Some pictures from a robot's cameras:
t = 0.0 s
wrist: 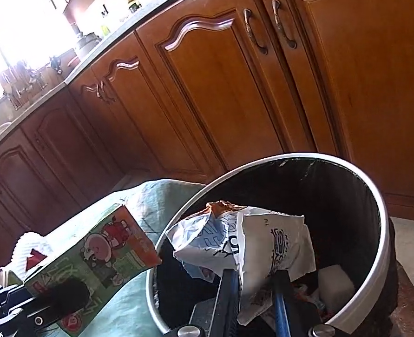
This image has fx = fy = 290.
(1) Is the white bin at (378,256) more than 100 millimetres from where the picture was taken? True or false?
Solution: True.
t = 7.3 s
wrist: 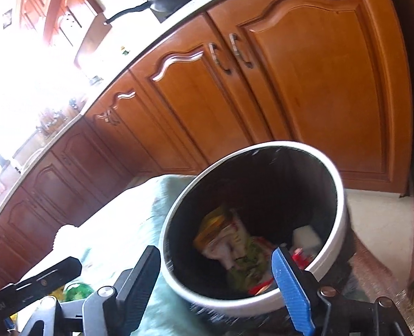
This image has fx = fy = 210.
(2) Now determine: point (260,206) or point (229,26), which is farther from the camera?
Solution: Point (229,26).
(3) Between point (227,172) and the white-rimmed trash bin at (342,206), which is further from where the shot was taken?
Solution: Point (227,172).
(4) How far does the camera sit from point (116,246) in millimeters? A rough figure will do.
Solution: 316 millimetres.
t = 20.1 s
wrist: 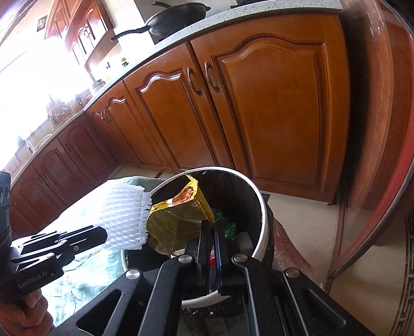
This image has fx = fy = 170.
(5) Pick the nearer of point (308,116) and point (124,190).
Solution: Point (124,190).
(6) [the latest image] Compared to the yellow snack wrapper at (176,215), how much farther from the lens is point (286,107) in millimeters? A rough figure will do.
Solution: 329 millimetres.
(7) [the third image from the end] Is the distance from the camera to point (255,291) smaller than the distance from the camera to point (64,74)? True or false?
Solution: True.
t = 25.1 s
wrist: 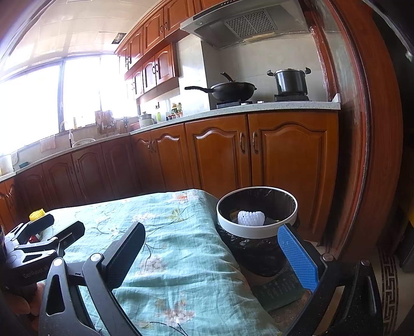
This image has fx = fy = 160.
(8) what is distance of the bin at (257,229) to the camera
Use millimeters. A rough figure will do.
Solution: 290 millimetres.
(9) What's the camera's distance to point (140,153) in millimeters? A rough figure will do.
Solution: 1525 millimetres.
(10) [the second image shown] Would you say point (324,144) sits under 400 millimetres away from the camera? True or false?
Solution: False.
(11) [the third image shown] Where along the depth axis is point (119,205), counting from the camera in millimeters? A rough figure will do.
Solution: 162 millimetres.
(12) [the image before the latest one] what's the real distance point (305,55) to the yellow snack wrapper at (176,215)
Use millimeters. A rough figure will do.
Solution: 472 millimetres.
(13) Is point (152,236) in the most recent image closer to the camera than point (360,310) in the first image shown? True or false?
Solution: False.
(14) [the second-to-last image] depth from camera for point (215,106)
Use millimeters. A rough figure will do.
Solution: 591 millimetres.
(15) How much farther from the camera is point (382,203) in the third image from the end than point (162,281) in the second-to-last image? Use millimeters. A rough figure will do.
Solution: 492 millimetres.
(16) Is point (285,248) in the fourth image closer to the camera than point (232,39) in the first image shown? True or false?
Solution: True.
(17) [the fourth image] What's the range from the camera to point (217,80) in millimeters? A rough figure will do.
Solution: 1224 millimetres.
